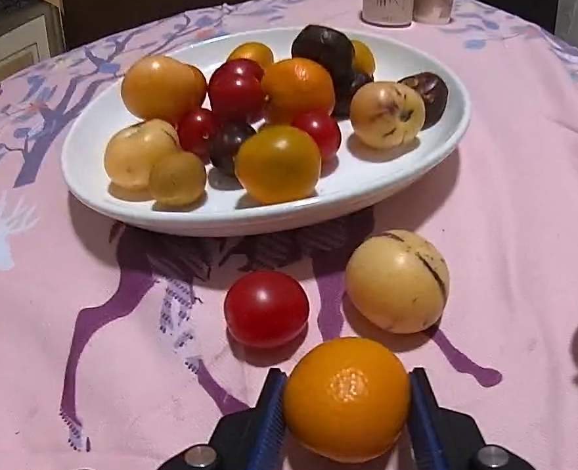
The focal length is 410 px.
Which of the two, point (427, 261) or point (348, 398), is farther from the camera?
point (427, 261)

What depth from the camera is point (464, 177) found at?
0.216 meters

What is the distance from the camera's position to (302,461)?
0.381 ft

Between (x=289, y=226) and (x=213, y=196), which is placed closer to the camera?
(x=289, y=226)

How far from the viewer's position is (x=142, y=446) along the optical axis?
0.124 m

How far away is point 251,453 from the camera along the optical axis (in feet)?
0.255

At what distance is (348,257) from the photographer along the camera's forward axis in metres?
0.181

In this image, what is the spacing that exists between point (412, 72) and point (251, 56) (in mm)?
118

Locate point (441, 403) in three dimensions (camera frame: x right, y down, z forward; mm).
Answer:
(53, 59, 126)

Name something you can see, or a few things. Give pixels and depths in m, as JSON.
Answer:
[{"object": "cloth", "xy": [515, 217], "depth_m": 0.188}, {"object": "plate", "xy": [417, 164], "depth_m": 0.164}, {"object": "striped melon", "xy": [397, 281], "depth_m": 0.134}, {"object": "tomato", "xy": [266, 309], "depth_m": 0.138}]

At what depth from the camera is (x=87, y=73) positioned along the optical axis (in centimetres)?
43.5

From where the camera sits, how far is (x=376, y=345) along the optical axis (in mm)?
113

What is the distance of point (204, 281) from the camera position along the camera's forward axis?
174mm

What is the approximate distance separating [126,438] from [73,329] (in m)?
0.061

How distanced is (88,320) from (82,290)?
0.020m

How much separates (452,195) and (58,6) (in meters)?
1.330

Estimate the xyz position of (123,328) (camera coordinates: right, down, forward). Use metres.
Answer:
(-0.072, 0.038, 0.161)

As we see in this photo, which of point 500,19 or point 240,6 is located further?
point 240,6
